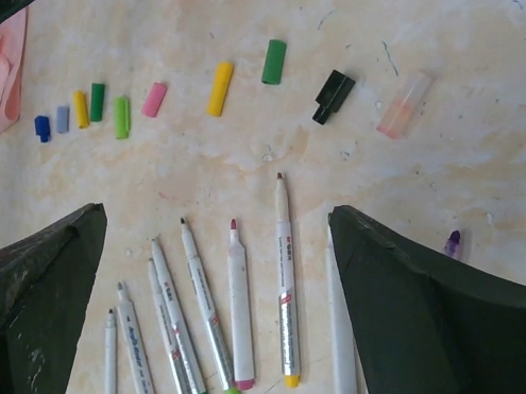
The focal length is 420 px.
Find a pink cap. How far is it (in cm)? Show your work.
Position in the image: (158, 89)
Edges: (147, 116), (161, 82)
Size in the image = √((161 − 147)² + (116 − 82)²) = 37 px
True size ≈ 3.2 cm
Depth = focal length × true size ÷ size in the image = 420 × 3.2 ÷ 37 = 36.3 cm
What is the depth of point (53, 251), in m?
0.103
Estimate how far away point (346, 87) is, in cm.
25.4
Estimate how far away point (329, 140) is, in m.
0.266
